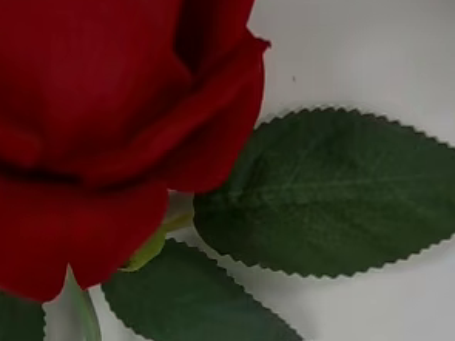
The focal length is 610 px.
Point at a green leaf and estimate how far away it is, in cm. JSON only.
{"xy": [318, 192], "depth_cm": 14.8}
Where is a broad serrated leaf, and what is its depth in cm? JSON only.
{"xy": [0, 338], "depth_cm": 18.9}
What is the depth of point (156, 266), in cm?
16.7
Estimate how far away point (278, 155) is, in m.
0.151
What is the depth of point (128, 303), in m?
0.172
